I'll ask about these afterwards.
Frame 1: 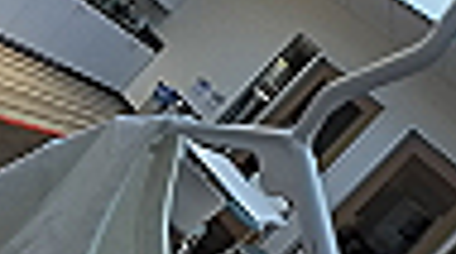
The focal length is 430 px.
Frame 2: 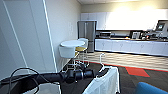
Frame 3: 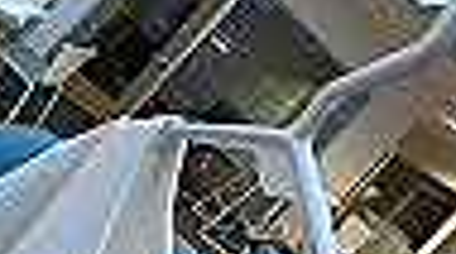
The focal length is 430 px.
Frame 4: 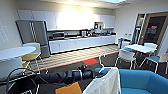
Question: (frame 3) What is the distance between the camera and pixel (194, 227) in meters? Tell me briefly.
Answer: About 4.0 meters.

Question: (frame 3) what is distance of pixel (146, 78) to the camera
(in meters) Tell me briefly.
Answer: That's 4.6 meters.

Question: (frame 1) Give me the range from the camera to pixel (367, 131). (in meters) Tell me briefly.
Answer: Around 4.9 meters.

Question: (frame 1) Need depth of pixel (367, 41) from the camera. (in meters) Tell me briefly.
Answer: 5.2 meters from the camera.

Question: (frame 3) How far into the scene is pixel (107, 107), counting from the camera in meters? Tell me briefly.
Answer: I'd estimate 4.4 meters.

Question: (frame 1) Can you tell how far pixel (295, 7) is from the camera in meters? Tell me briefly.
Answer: 5.5 meters from the camera.

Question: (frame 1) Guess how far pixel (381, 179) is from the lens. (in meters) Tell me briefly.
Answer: That's 4.8 meters.

